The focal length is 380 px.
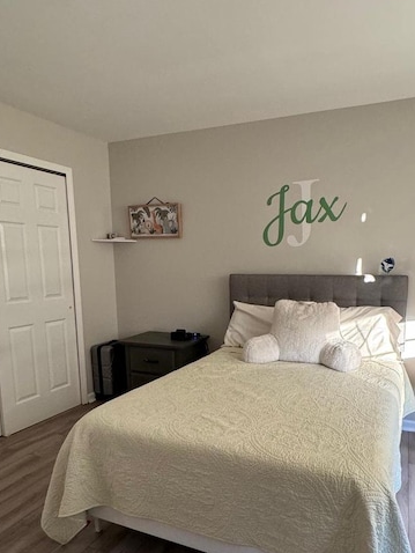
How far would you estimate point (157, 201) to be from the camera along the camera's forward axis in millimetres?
3841

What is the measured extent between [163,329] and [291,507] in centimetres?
276

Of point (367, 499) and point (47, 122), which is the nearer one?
point (367, 499)

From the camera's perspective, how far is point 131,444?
1575 mm

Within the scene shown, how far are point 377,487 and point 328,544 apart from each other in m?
0.28

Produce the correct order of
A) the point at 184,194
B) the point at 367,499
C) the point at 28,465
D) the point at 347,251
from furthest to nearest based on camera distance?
1. the point at 184,194
2. the point at 347,251
3. the point at 28,465
4. the point at 367,499

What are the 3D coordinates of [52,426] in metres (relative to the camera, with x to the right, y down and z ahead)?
(-1.28, 1.27, 3.19)

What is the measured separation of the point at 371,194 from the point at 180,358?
1.99 meters

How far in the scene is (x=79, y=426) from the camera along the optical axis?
68.0 inches

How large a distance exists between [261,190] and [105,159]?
1.68 meters

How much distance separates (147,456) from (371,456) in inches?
35.0

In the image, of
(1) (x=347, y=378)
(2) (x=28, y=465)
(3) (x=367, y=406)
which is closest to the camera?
(3) (x=367, y=406)

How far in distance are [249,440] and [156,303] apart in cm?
260

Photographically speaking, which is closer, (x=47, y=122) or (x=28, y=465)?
(x=28, y=465)

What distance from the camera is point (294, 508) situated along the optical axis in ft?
4.08

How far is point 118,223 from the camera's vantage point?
4104 millimetres

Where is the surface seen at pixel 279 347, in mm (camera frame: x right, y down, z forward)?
(515, 516, 2633)

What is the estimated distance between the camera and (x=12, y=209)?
10.5 feet

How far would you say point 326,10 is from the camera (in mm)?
1971

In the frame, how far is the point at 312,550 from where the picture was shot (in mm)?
1211

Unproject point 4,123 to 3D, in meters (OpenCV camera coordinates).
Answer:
(-1.49, -1.10, 3.19)

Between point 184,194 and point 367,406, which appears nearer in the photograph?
point 367,406

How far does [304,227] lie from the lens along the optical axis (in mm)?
3200
